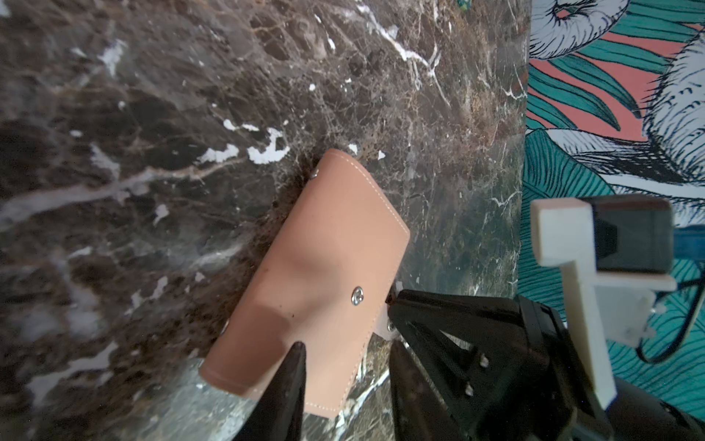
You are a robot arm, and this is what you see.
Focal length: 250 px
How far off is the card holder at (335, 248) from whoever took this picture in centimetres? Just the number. 11.7
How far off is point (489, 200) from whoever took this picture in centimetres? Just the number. 35.5
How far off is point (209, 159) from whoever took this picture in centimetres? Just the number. 9.8
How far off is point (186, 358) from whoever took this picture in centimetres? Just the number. 9.6
